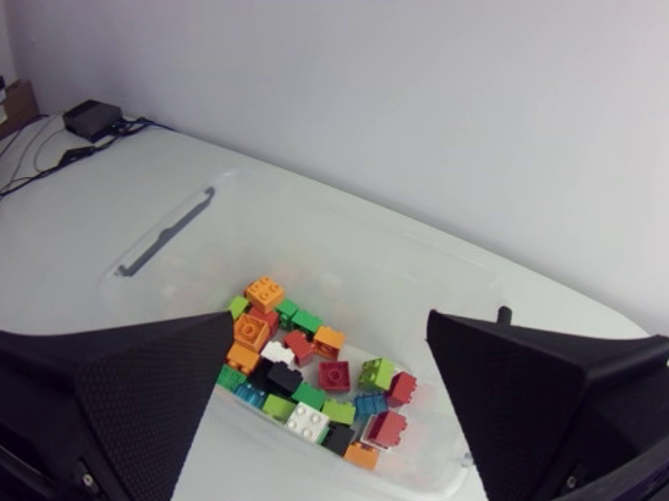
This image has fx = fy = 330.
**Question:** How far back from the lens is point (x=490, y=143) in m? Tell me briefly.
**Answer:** Close to 0.407 m.

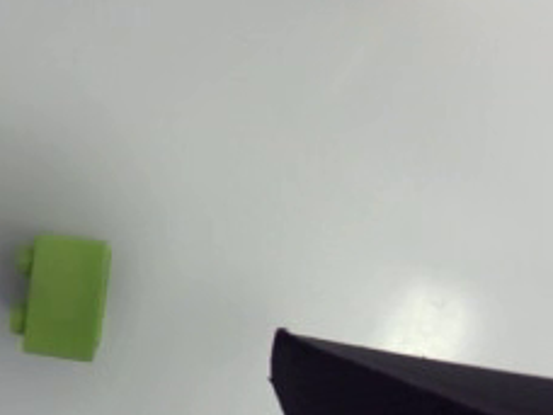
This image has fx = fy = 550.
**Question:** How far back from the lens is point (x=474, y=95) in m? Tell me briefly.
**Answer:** Close to 0.200 m.

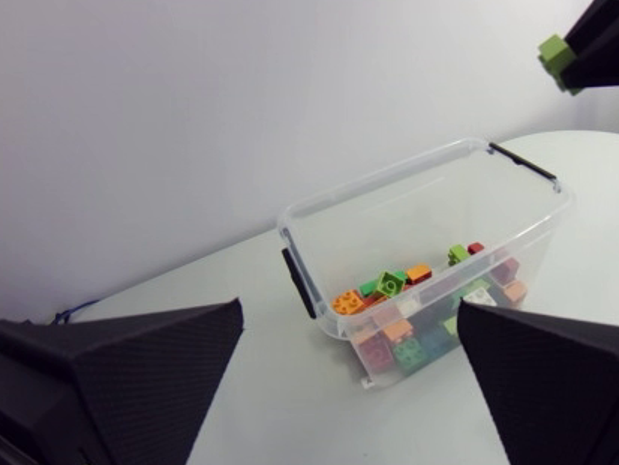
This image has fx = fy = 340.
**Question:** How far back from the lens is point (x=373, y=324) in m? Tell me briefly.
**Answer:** Close to 0.241 m.

